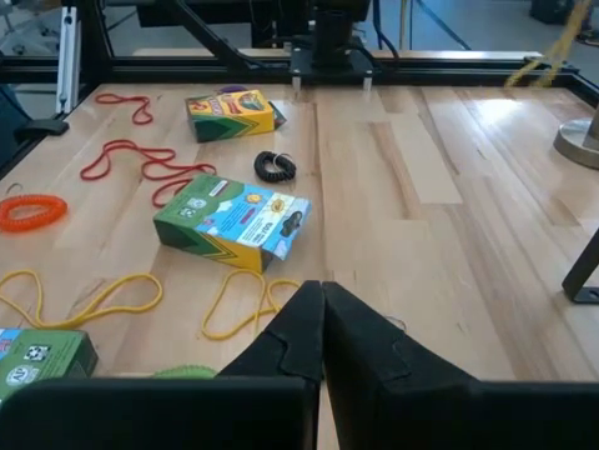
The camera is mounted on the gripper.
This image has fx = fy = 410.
**Question:** I want to know how far the spot at pixel (9, 373) is from the camera. Use cm. Roughly is fine. Write numbers in words.
**Answer:** Twenty-one centimetres

**Question:** What distance separates the spot at pixel (337, 79) from the camera (cm)? Roughly is fine. Write numbers in words.
**Answer:** Sixty-one centimetres

**Question:** Give the 3D distance separating the spot at pixel (247, 343) and the spot at pixel (320, 311). Use cm. Roughly is fine. Write numbers in words.
**Answer:** Nineteen centimetres

